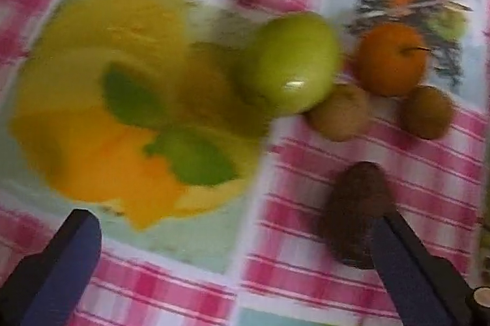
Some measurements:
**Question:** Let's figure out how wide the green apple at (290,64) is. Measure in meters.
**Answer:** Around 0.037 meters, I'd say.

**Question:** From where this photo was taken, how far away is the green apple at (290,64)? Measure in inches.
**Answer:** I'd say 5.9 inches.

